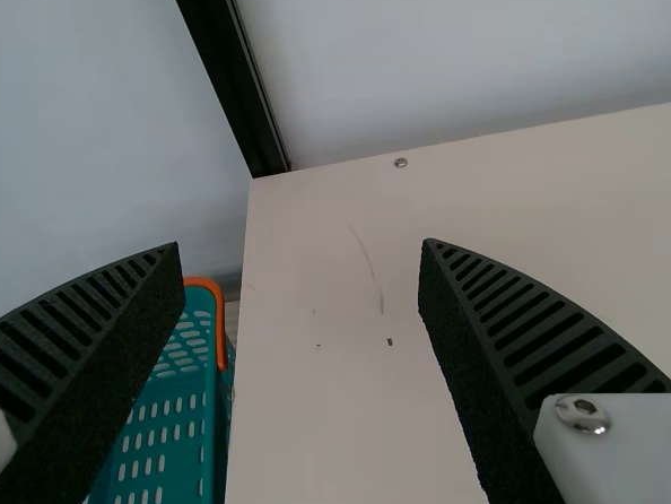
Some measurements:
foreground pick, the spot at (157, 452) vs the black post seen at (231, 86) = black post seen at (231, 86)
the spot at (493, 162) observed depth (centimetres) = 45
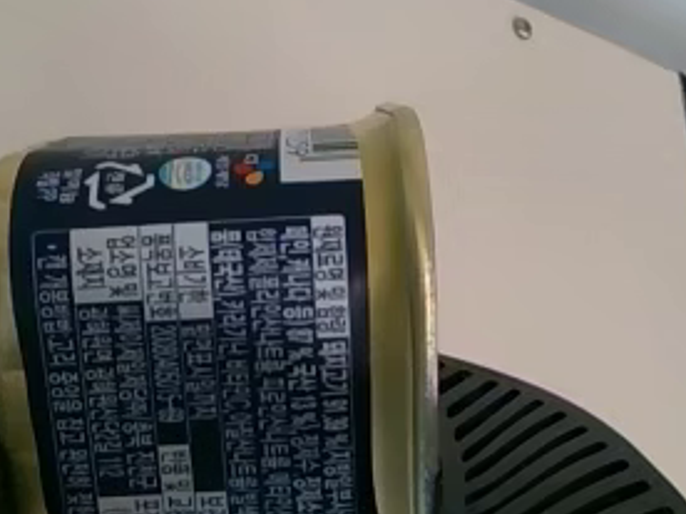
the spot at (513, 398) observed depth (centimetres) = 12
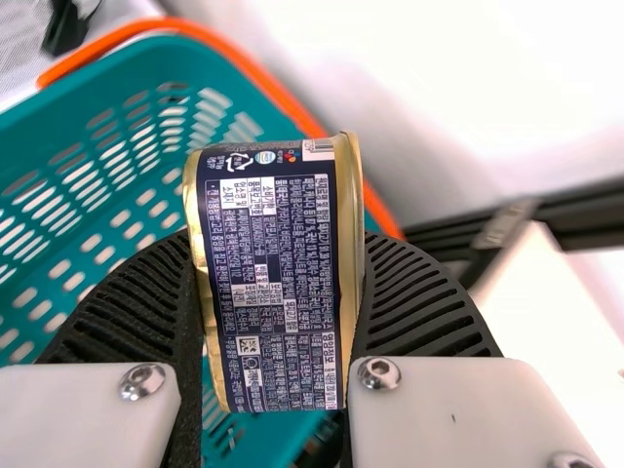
the basket seen at (58, 167) observed depth (centimetres) = 27
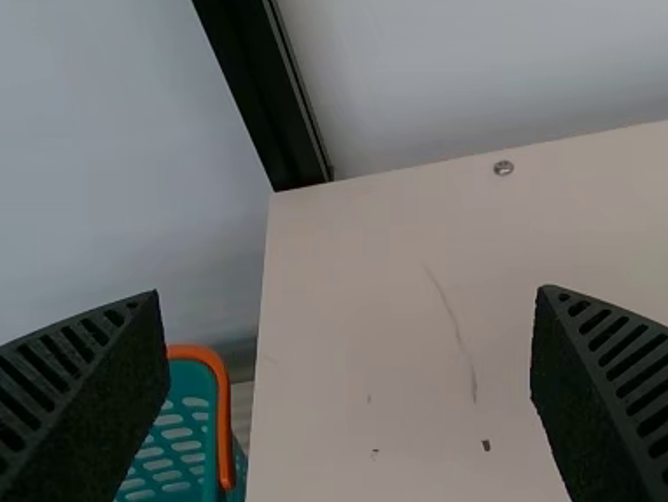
the spot at (424, 261) observed depth (centimetres) = 43
